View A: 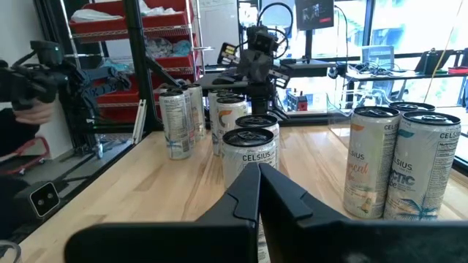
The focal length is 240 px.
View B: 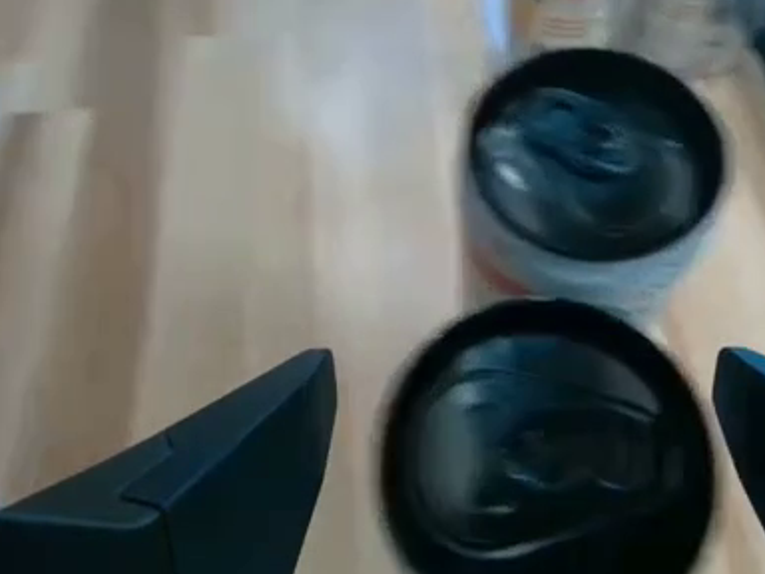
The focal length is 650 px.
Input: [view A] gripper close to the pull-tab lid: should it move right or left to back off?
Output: Left
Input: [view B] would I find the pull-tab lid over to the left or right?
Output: Right
